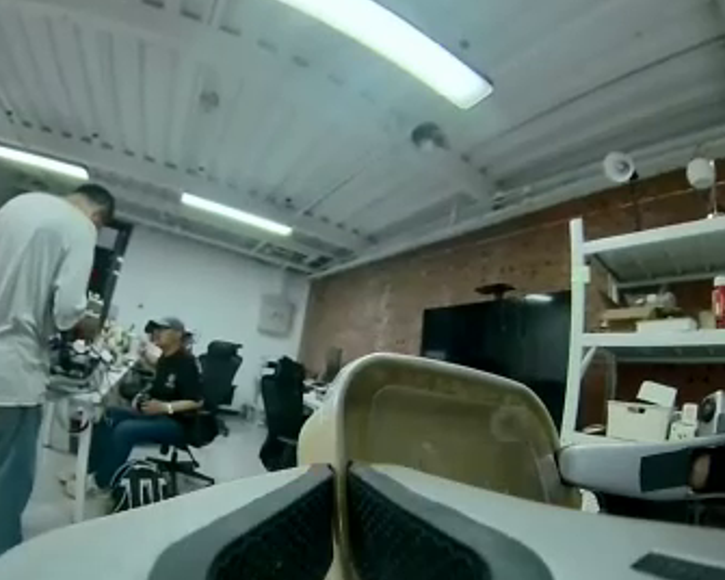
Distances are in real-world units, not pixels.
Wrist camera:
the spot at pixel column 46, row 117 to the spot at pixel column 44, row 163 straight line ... 0.53 meters
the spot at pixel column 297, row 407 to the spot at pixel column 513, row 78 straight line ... 2.63 meters
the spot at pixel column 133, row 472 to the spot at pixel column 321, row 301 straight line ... 3.72 meters
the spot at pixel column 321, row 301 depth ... 4.91 meters
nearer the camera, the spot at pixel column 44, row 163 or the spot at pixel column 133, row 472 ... The spot at pixel column 133, row 472
